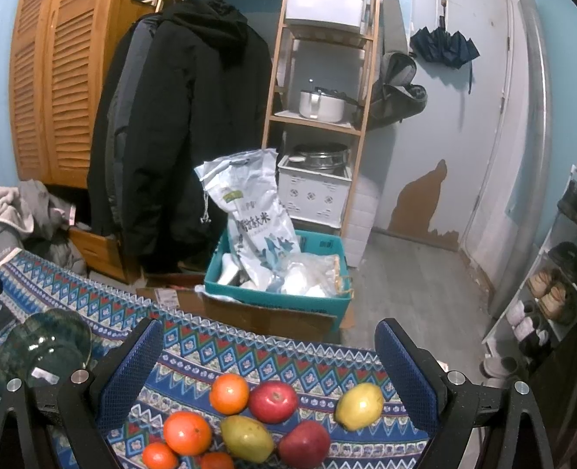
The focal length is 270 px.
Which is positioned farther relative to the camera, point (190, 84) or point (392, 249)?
point (392, 249)

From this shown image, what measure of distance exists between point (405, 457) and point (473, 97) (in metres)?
1.735

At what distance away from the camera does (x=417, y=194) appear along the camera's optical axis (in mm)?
1537

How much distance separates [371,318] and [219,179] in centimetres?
82.0

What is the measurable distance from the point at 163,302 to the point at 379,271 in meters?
1.040

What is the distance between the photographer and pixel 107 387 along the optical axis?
0.189ft

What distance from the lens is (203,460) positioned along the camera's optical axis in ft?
0.775

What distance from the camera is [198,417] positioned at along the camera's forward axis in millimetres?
282

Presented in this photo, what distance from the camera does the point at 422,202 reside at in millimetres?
1554

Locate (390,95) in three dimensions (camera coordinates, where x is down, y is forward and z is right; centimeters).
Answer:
(-42.0, 69.5, 31.3)

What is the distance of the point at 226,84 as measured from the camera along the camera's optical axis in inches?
26.73

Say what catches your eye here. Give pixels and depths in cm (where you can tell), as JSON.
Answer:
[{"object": "greenish pear", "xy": [248, 439], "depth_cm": 26.1}, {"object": "bowl", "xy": [42, 349]}, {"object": "yellow pear", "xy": [359, 404], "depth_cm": 31.6}, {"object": "teal crate", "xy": [276, 287], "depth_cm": 64.0}]

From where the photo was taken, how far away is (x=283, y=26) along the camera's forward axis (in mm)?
635

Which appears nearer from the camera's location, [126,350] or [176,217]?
[126,350]

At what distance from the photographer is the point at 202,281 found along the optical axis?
918 mm

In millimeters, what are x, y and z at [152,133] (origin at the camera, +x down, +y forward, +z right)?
(-253, 563, -328)

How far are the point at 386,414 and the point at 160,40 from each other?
3.104ft

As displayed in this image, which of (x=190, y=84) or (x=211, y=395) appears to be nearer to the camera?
(x=211, y=395)
